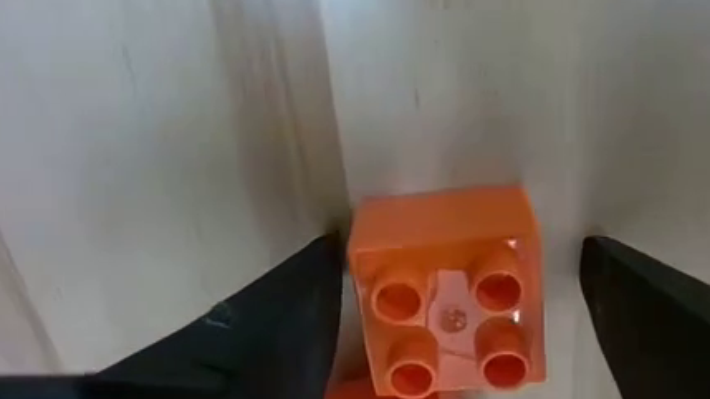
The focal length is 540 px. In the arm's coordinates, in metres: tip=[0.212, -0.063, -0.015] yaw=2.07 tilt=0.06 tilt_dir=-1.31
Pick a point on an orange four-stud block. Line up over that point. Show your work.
Orange four-stud block: at (446, 312)
Spot straight below the gripper: (477, 262)
Error right in the image: about -0.005 m
Error up in the image: about 0.001 m
Image right, in the arm's axes = (cos(yaw), sin(yaw)) = (cos(2.07), sin(2.07)) = (-0.479, 0.878)
Image up, in the arm's axes = (-sin(yaw), cos(yaw)) = (-0.878, -0.479)
Move = error right * image right + error up * image up = -0.005 * (-0.479, 0.878) + 0.001 * (-0.878, -0.479) = (0.002, -0.005) m
Goal = tip + move = (0.212, -0.063) + (0.002, -0.005) = (0.214, -0.068) m
Distance to move = sqrt(0.002^2 + (-0.005)^2) = 0.005 m
Lined up to begin with (within 0.02 m)? 0.005 < 0.02, so yes
